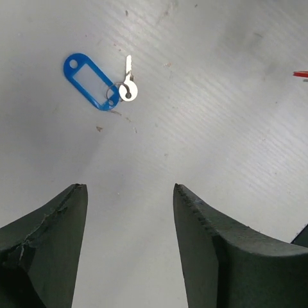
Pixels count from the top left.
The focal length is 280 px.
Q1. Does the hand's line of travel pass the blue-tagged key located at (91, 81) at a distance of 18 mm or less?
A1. No.

